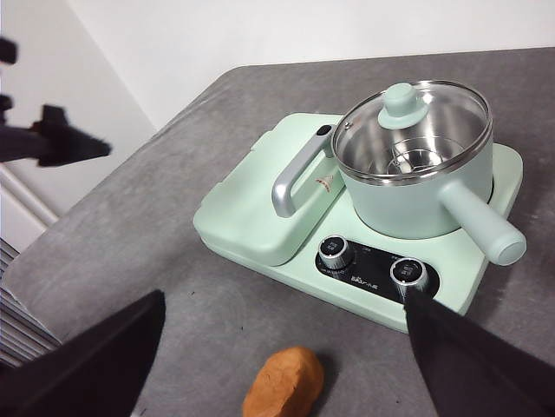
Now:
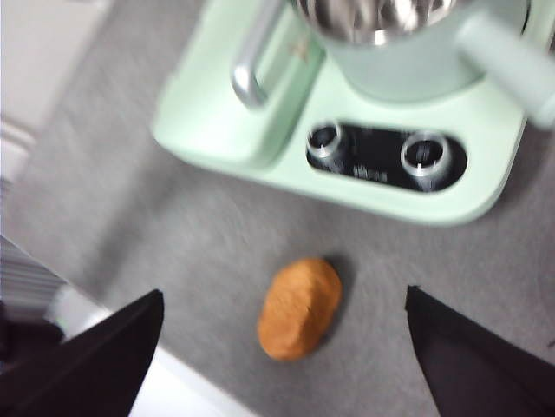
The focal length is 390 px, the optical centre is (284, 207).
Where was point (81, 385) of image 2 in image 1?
on the gripper
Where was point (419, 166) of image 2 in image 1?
[403, 282]
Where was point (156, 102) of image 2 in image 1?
[191, 201]
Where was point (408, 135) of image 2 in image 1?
[397, 257]
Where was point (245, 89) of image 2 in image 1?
[281, 201]
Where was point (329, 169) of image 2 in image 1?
[331, 274]
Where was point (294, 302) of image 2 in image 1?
[282, 380]
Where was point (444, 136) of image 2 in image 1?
[424, 263]
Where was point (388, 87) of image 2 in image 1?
[386, 220]
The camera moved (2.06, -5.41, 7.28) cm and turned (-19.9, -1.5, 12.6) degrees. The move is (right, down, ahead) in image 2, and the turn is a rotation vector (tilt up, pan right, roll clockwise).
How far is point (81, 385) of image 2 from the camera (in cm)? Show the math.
In image 1: it moves with the camera, so can't triangulate
Depth ≈ 8.2 cm
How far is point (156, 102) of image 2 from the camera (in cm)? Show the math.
In image 1: (191, 201)
Lens distortion: small
With the camera's turn undone = (191, 201) rotated by (19.9, 1.5, -12.6) degrees = (182, 82)
Shift in x = 182 - 156 = 26 px
Pixels from centre = 182 - 284 = -102 px
Depth = (focal length * move right - pixels from centre * move ahead) / shift = (390 * 2.06 - (-102) * 7.28) / 26 = (803.4 - (-742.56)) / 26 = 1545.96 / 26 = 59.5 cm
